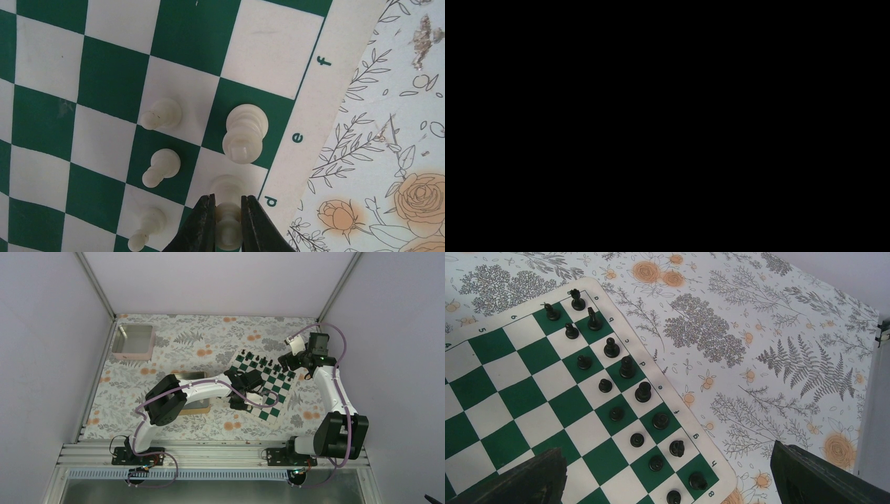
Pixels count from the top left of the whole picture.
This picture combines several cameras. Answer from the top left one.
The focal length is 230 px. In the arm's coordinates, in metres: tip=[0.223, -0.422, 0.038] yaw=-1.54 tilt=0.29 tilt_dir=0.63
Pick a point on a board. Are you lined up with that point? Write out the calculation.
Board: pixel (104, 79)
Spot straight below the gripper: (227, 207)
Gap right in the image: about -0.068 m
Gap up in the image: about 0.054 m
Image right, in the arm's axes = (cos(yaw), sin(yaw)) = (cos(-1.54), sin(-1.54)) = (0.031, -1.000)
Image up, in the arm's axes = (-sin(yaw), cos(yaw)) = (1.000, 0.031)
Move = gap right * image right + gap up * image up = -0.068 * (0.031, -1.000) + 0.054 * (1.000, 0.031) = (0.052, 0.070) m
Target = tip + move = (0.223, -0.422) + (0.052, 0.070) = (0.275, -0.352) m
Distance to move = sqrt(0.052^2 + 0.070^2) = 0.087 m
Lined up (within 0.02 m)? 0.087 >= 0.02, so no
